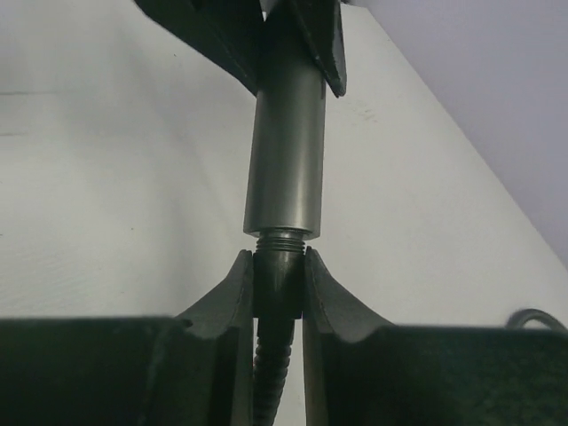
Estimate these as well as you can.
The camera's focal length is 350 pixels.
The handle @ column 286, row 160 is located 4 centimeters from the end effector's fingertips.
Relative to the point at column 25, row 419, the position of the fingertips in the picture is higher.
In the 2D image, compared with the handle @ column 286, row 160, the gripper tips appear lower.
